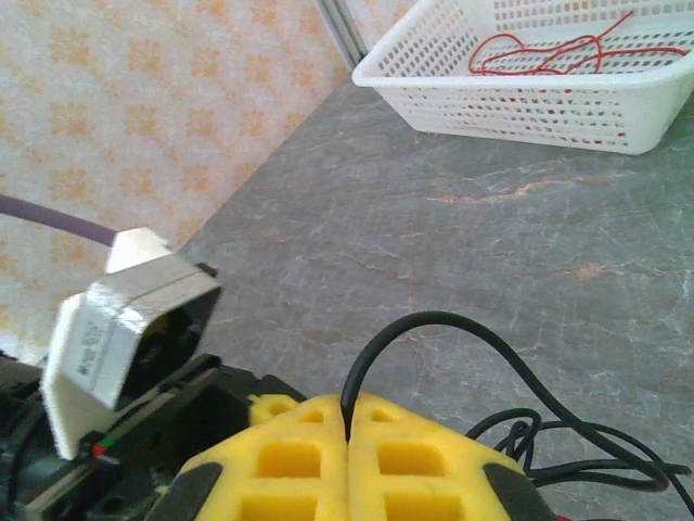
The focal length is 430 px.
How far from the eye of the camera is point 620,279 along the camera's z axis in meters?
0.313

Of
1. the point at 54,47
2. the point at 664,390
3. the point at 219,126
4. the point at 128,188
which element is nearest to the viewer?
the point at 664,390

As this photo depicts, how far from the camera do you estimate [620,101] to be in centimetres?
31.0

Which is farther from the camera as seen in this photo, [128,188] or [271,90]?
[271,90]

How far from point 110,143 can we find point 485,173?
0.545 meters

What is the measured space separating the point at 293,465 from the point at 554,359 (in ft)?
0.913

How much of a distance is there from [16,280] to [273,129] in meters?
0.475

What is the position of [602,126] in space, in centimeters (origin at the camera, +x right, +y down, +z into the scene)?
(20.9, -10.8, 34.9)

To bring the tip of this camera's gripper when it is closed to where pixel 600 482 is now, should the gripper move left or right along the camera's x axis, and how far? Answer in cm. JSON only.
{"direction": "right", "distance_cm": 14.5}

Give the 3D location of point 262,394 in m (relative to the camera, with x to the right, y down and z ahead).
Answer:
(-0.040, 0.062, 0.191)

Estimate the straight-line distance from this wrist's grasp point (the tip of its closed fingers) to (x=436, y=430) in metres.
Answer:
0.025

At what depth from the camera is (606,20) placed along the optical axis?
0.485m

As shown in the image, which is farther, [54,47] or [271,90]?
[271,90]

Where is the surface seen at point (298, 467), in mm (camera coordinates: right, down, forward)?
(-9, 36, 72)

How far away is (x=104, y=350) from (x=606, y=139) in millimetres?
401

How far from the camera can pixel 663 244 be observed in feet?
1.027

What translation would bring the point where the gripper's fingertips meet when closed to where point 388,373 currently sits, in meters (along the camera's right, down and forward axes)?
(0.031, 0.063, 0.263)

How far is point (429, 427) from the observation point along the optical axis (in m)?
0.075

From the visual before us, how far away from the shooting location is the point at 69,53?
57.3 cm

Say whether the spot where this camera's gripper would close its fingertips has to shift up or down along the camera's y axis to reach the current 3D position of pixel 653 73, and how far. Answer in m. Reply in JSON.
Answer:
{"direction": "up", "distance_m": 0.157}

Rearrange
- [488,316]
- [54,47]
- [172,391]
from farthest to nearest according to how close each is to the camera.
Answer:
[54,47] > [488,316] > [172,391]

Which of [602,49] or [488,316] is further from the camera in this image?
[602,49]

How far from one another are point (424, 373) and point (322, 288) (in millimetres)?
160

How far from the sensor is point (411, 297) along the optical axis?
394 millimetres

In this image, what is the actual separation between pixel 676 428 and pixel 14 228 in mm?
761

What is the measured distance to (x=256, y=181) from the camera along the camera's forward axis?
68.8cm

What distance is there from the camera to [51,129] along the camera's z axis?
0.585m
